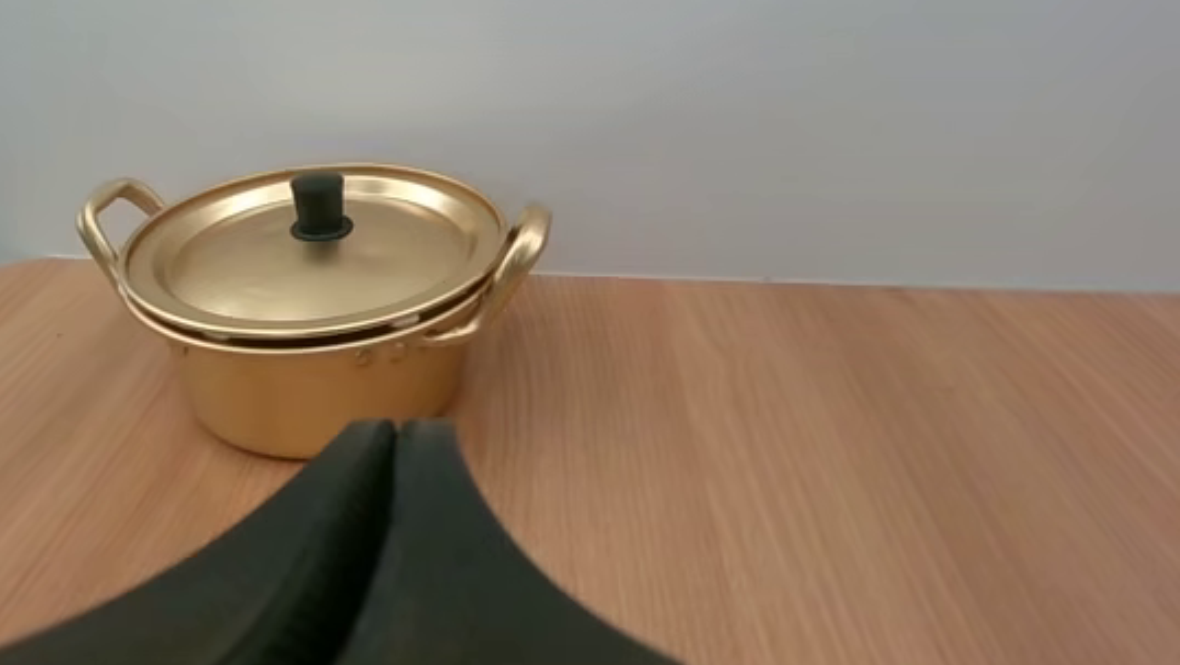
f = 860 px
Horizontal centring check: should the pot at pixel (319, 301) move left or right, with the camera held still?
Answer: right
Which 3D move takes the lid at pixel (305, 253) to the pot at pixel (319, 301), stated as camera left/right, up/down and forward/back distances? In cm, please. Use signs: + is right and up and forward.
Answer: (1.2, -1.8, -3.1)
